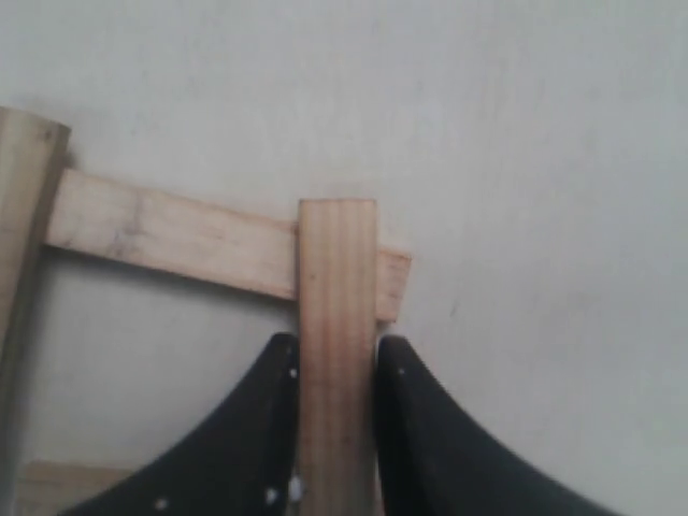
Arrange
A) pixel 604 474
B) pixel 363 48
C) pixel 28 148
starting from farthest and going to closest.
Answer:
pixel 604 474, pixel 363 48, pixel 28 148

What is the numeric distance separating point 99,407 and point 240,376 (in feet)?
0.113

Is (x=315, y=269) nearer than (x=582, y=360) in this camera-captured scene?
Yes

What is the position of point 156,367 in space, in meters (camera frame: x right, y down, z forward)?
(-0.046, 0.032, 0.132)

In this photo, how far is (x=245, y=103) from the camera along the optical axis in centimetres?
12.7

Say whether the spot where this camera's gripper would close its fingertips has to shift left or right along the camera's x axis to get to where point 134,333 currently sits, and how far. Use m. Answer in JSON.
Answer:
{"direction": "left", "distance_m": 0.050}

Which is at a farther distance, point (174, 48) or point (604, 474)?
point (604, 474)

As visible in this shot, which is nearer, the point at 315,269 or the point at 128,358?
the point at 315,269

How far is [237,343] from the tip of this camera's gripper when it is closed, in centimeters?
3.0

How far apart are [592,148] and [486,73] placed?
3.5cm

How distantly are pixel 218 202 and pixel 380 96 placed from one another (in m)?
0.048

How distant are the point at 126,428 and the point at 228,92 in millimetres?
86

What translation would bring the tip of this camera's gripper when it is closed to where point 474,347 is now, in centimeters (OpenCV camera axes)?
(3.6, -0.2, 2.2)

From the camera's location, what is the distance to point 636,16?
0.138m

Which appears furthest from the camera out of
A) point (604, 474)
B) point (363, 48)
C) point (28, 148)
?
point (604, 474)

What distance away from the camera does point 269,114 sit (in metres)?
0.128

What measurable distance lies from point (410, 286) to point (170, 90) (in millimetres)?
76

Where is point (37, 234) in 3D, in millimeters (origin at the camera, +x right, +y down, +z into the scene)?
(-63, 0, 110)

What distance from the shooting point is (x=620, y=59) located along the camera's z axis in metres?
0.139

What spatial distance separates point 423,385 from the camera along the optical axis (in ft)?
0.294

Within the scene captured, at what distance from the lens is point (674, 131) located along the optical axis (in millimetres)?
143

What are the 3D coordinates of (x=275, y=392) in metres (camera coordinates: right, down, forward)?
(-0.011, 0.026, 0.087)

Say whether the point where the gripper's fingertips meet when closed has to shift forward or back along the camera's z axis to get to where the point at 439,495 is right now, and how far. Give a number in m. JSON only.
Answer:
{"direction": "back", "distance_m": 0.059}

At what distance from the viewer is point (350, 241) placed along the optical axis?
0.110 metres

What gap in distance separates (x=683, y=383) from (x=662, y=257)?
0.123 ft

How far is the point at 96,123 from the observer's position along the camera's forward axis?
0.406 feet

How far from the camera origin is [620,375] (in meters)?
0.149
